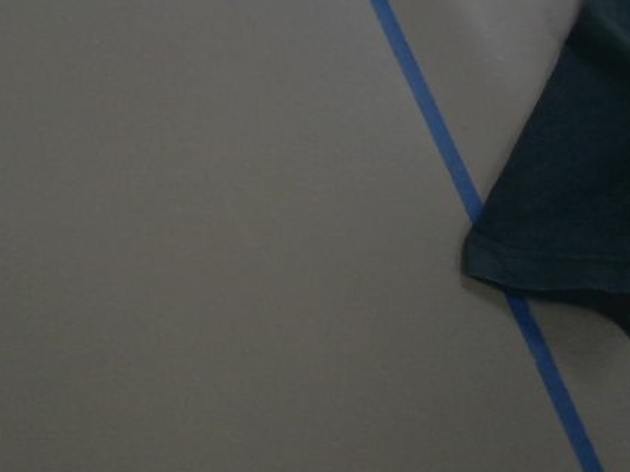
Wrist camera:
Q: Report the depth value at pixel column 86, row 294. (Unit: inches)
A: 14.0 in
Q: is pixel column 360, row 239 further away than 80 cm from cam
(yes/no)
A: No
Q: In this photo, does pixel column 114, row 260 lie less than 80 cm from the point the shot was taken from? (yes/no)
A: Yes
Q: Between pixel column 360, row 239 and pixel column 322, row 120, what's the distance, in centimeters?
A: 7.2 cm
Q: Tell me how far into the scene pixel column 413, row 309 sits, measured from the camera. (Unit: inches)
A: 14.2 in
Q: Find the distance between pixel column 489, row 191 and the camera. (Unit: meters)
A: 0.379 m
